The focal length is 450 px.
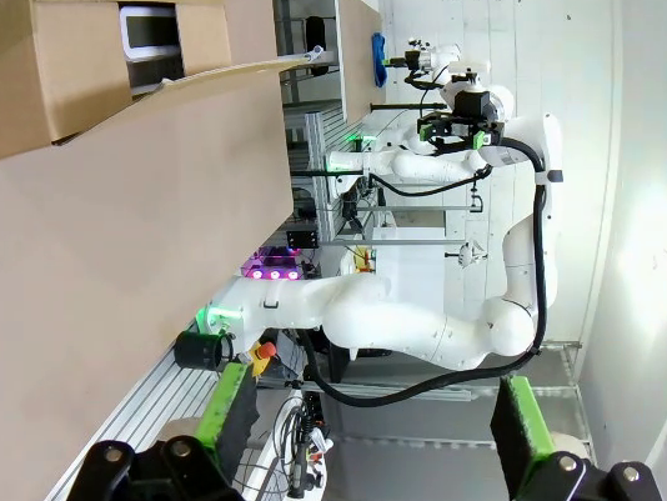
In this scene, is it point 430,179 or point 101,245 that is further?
point 430,179

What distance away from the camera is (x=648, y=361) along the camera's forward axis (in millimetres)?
2497

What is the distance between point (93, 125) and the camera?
35.7cm

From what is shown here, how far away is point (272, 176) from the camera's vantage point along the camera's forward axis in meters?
1.02

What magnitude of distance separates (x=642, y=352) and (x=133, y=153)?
3283mm

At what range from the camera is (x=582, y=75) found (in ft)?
9.45

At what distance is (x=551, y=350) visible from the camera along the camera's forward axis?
154.46 inches

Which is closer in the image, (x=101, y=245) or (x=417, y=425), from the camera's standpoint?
(x=101, y=245)

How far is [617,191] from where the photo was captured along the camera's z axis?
308.0 centimetres

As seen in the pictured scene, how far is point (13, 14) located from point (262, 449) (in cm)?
108.0

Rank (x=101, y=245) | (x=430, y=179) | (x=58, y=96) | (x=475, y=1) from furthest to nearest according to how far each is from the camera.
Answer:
(x=475, y=1), (x=430, y=179), (x=101, y=245), (x=58, y=96)

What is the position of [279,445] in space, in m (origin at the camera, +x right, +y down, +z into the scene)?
(-0.150, 0.527, 1.147)

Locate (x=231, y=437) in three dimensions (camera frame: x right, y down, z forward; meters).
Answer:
(-0.026, 0.048, 0.108)

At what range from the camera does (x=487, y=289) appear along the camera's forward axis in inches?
140.97

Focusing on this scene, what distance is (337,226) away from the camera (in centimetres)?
215.5

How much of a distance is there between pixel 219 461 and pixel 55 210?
0.45 meters

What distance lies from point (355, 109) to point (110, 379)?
1639mm

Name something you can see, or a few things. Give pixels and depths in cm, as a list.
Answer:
- box (80,68): 33.3 cm
